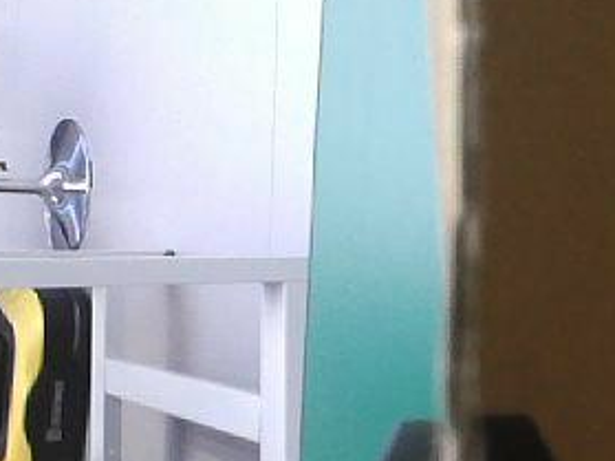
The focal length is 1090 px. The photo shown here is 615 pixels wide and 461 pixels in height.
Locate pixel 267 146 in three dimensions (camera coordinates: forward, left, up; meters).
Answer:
(2.210, 0.078, 0.168)

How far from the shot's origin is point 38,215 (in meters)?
3.199

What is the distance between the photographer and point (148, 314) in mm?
2618

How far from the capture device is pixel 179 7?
2.574 meters

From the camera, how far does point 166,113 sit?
261.7cm

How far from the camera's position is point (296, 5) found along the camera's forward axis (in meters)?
2.137

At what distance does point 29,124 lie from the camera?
11.128 feet

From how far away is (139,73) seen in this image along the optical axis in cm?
274.8

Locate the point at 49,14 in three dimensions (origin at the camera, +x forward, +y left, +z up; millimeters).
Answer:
(3295, 736, 628)

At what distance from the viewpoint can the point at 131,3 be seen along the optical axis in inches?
110.45

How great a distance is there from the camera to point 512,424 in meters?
0.112
